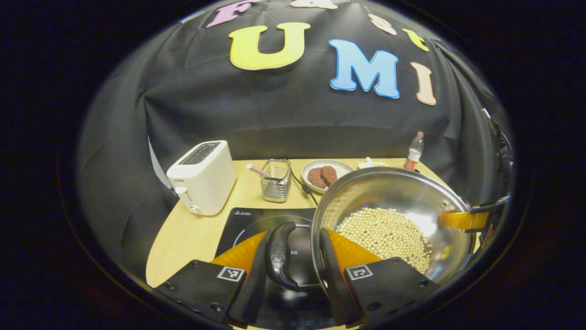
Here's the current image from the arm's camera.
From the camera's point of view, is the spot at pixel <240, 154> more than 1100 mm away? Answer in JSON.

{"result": false}

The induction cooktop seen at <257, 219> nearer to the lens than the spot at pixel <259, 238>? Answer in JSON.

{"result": false}

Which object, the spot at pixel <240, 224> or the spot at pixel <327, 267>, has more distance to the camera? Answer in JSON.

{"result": "spot at pixel <240, 224>"}

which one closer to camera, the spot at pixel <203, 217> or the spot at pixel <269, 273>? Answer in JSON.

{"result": "spot at pixel <269, 273>"}

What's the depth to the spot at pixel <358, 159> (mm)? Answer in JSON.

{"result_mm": 694}

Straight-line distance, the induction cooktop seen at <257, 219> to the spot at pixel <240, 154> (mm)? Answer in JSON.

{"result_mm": 444}

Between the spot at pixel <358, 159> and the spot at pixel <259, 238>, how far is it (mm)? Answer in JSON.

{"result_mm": 688}

